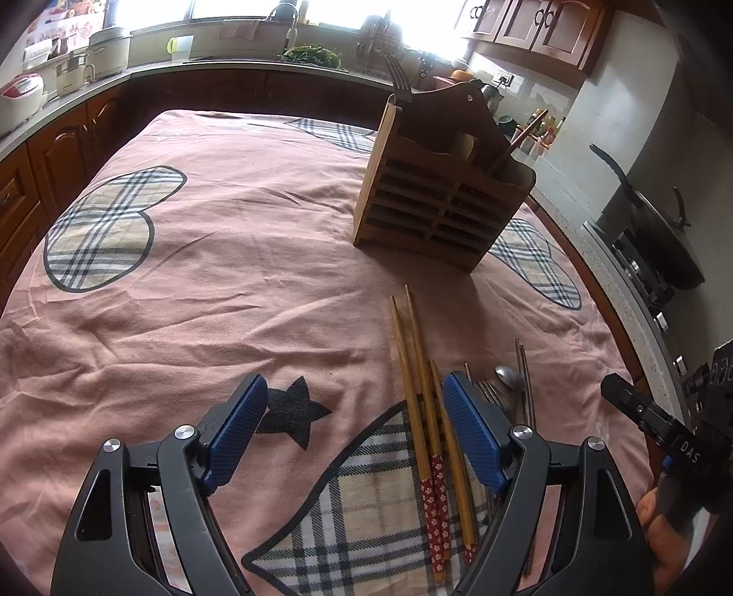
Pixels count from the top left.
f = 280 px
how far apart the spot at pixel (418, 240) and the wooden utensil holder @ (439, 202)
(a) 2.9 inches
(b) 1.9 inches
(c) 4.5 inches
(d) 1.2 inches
(b) 1.9 inches

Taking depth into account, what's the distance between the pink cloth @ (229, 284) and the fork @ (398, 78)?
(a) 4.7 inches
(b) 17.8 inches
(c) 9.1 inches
(c) 9.1 inches

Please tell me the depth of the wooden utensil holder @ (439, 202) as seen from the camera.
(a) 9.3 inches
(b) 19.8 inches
(a) 9.3 inches

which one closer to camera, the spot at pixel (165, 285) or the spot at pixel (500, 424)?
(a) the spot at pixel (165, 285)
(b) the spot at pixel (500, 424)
(b) the spot at pixel (500, 424)

